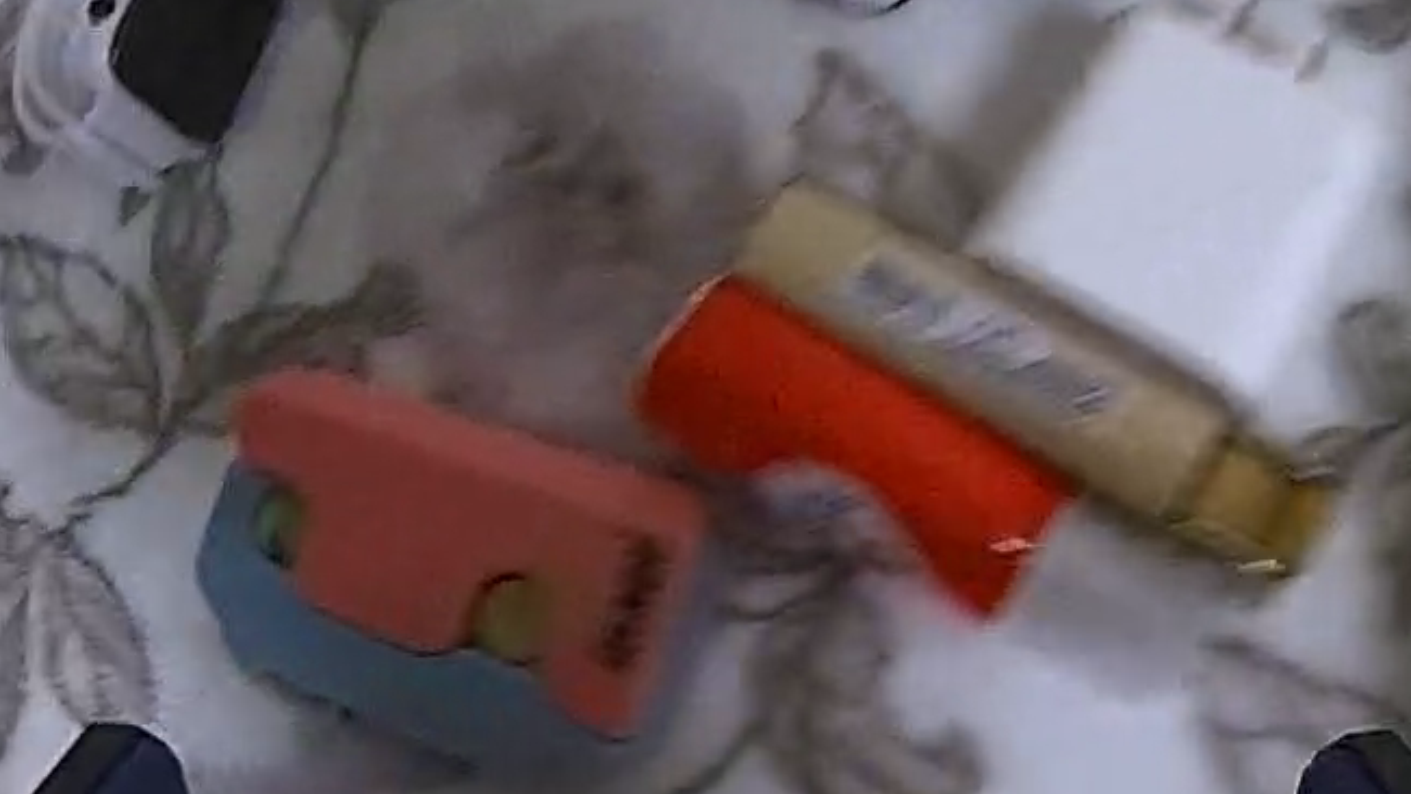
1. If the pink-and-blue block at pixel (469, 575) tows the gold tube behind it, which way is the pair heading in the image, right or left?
Left.
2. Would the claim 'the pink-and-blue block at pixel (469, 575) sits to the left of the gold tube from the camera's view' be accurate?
Yes.
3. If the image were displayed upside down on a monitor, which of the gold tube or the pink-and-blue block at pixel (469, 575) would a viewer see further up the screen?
The pink-and-blue block.
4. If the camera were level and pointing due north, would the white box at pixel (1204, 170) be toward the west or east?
East.
